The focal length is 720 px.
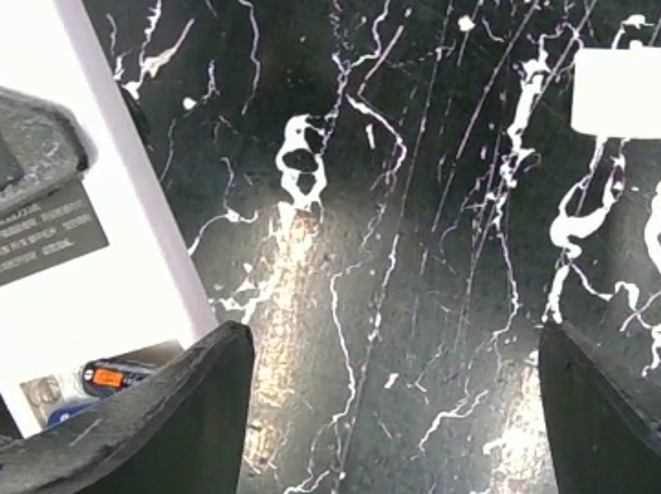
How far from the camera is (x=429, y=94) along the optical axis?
1.047 feet

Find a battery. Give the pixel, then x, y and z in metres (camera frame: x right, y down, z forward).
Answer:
[103,377], at (-0.049, 0.029, 0.163)

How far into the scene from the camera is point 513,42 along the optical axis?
0.306 meters

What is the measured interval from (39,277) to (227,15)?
0.715ft

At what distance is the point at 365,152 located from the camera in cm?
33.0

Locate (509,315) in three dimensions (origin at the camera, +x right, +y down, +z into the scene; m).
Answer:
(0.081, 0.031, 0.319)

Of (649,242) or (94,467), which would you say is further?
(649,242)

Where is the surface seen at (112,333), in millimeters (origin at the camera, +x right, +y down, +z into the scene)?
(-46, 19, 159)

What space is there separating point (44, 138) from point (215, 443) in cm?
6.7

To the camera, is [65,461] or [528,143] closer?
[65,461]

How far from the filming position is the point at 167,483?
9.8 cm

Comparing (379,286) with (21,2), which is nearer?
(21,2)

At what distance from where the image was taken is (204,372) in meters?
0.117

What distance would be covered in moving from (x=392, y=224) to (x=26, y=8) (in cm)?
20.9

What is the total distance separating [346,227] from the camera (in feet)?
1.104

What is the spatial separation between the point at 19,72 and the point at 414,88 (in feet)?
0.667

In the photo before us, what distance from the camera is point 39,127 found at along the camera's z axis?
5.57 inches

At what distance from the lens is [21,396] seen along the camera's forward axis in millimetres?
171
